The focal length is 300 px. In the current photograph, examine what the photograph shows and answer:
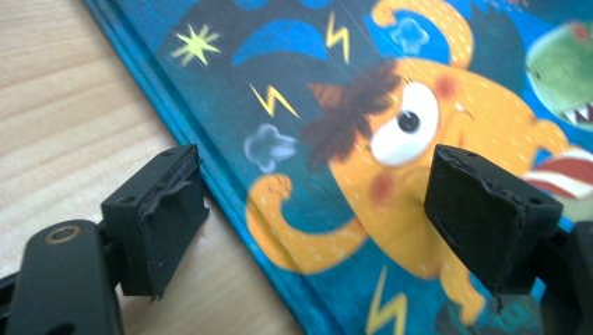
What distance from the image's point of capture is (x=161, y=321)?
8.5 cm

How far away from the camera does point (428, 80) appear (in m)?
0.11

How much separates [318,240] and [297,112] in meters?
0.04

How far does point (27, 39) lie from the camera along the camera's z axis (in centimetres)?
10.5

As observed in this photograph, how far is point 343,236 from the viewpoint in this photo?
9.2 centimetres

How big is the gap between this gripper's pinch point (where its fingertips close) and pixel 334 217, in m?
0.02

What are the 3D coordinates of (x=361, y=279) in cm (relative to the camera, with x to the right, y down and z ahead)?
(1.9, 3.3, 8.9)

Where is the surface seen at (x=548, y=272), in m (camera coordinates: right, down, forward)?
(0.051, 0.021, 0.061)

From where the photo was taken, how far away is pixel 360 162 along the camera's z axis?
3.92 inches

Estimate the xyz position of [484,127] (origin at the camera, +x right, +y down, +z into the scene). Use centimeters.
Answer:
(6.8, -1.5, 11.0)

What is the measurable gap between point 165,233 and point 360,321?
5.8 cm

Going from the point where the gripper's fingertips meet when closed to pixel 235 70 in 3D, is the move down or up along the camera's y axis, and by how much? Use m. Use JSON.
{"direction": "up", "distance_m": 0.035}

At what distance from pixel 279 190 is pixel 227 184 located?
0.02 m

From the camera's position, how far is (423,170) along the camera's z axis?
0.10 m

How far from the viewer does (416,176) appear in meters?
0.10

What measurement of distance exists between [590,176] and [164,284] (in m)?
0.14

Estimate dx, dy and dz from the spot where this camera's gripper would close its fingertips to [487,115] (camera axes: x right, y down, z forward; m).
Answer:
(0.061, -0.022, 0.001)

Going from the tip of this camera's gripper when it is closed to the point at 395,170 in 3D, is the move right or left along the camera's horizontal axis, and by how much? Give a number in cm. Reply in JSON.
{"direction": "right", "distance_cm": 2.3}

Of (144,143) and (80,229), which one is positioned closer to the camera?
(80,229)

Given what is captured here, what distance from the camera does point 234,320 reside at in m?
0.09

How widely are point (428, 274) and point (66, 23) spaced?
15.4cm

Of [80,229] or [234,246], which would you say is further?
[234,246]

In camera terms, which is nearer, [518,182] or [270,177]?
[518,182]

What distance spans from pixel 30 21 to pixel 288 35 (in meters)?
0.09

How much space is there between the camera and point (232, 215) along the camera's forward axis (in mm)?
90
